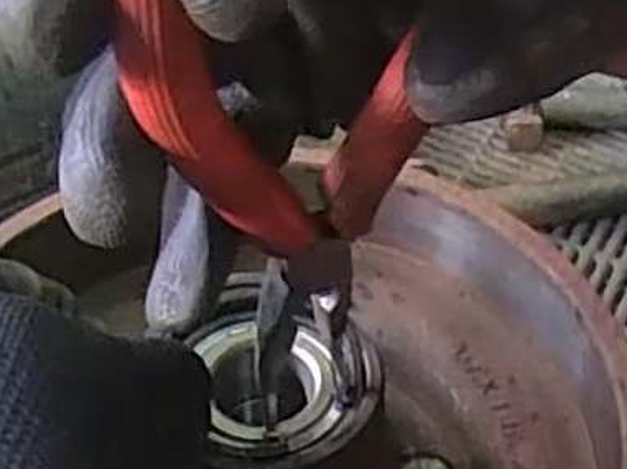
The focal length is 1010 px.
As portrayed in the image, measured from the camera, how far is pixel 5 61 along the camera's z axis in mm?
586

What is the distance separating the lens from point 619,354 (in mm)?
295

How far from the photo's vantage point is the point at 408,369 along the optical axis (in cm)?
35.7

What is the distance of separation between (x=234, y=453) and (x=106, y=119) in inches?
4.60

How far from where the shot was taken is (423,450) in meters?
0.336

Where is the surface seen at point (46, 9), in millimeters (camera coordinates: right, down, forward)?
(-39, -33, 150)

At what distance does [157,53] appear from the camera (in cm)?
16.1

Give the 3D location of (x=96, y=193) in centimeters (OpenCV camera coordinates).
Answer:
(-3.6, -0.7, 17.2)

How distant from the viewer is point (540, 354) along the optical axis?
13.66 inches

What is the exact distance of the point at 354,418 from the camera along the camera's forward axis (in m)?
0.276

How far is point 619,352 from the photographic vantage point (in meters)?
0.296

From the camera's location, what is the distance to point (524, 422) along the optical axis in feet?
1.076

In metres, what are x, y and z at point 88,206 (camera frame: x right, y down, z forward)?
(-0.038, -0.005, 0.172)

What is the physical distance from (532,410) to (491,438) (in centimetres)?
1.8
